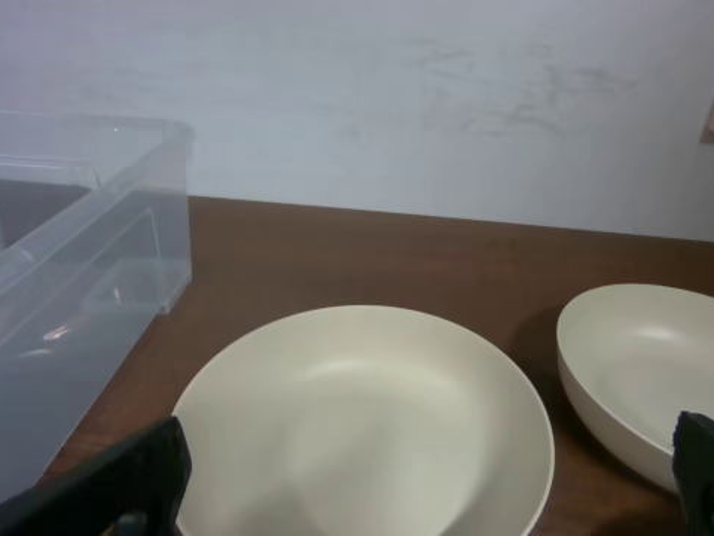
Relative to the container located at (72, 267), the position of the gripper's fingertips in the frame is lower.
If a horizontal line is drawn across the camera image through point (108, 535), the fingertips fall above it.
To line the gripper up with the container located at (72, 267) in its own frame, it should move 18 centimeters to the left and 3 centimeters down.
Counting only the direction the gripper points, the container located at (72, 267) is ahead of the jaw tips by 15 centimeters.
